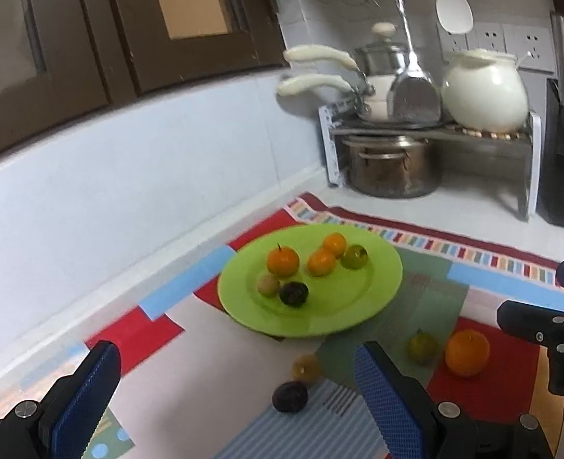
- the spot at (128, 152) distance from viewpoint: 34.9 cm
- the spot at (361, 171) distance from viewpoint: 57.1 cm
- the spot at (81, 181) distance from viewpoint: 30.9 cm
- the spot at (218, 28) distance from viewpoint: 49.9 cm
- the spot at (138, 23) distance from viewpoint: 37.2 cm
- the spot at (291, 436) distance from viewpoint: 21.0 cm
